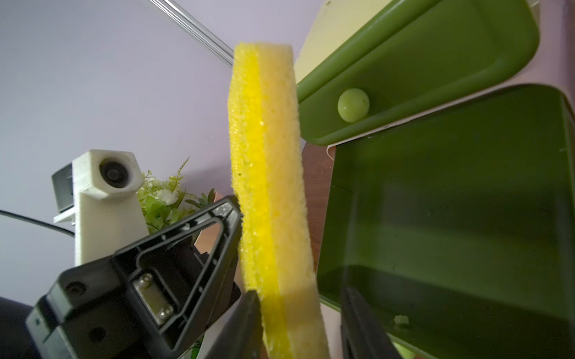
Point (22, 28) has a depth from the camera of 52.9cm.
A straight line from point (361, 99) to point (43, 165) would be 76.3cm long.
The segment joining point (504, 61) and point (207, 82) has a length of 72.5cm.
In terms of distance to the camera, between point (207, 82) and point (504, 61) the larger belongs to point (207, 82).
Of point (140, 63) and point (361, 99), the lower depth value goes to point (361, 99).
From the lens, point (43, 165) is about 57.1cm away.
